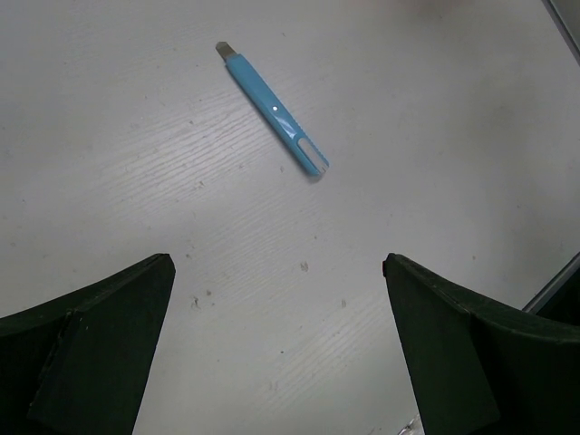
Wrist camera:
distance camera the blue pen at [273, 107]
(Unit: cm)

29.7

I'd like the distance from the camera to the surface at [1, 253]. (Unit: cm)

22.7

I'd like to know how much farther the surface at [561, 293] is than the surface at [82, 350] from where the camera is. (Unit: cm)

28.4

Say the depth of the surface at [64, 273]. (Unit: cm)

23.6

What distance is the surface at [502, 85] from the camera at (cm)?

40.4

